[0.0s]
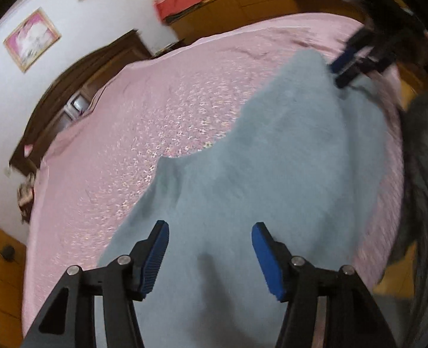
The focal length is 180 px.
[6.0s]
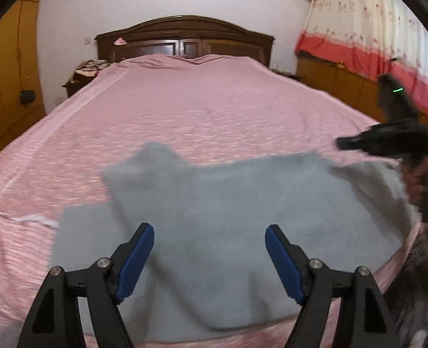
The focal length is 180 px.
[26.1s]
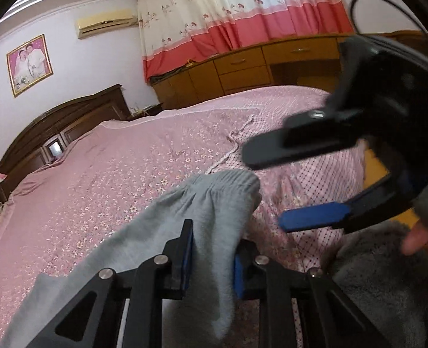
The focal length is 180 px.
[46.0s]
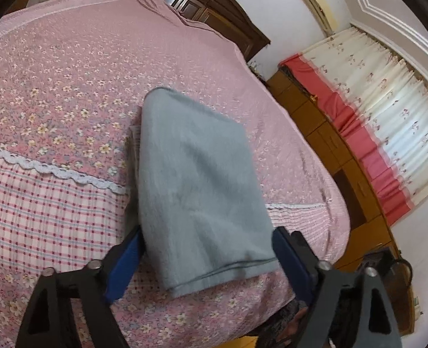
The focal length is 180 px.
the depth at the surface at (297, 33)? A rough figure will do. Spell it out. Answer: two hundred one centimetres
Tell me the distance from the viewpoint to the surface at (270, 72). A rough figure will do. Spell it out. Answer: two hundred sixty-five centimetres
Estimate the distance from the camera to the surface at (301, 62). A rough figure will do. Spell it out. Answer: two hundred thirty-three centimetres
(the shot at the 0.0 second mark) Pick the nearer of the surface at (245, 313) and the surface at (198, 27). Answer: the surface at (245, 313)
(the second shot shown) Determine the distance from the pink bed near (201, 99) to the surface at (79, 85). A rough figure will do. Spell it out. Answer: one hundred sixty-nine centimetres
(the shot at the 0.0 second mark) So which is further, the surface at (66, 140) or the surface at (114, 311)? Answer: the surface at (66, 140)
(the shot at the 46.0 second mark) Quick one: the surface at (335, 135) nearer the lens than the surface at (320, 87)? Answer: yes
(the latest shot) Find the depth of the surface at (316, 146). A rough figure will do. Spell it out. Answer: one hundred ninety-five centimetres
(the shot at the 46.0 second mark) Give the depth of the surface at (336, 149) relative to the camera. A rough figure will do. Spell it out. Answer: one hundred seventy-six centimetres
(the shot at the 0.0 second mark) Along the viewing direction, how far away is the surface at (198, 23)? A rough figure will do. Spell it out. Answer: one hundred seventy-three centimetres
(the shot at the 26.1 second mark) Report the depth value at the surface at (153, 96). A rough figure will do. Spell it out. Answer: two hundred sixty-four centimetres
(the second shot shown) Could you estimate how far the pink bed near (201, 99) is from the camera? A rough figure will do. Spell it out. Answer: fifty-five centimetres
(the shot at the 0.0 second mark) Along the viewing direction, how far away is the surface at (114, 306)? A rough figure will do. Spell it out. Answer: five centimetres
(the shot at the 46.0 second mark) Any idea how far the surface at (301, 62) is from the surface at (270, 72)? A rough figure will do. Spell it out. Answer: sixty centimetres
